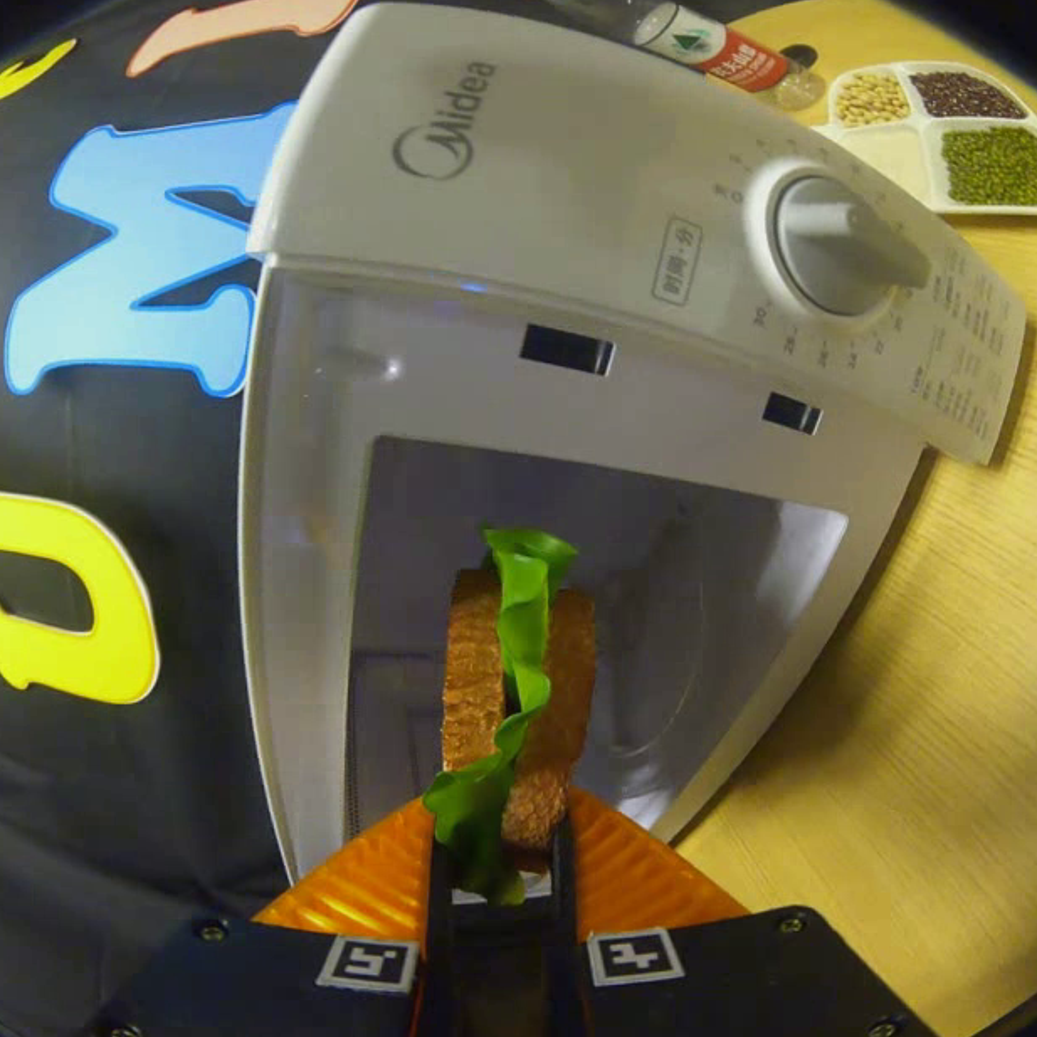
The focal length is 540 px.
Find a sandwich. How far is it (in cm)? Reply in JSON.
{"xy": [521, 654], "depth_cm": 12.2}
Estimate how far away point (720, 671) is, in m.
0.241
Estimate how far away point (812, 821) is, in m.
0.214
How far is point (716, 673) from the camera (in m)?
0.243
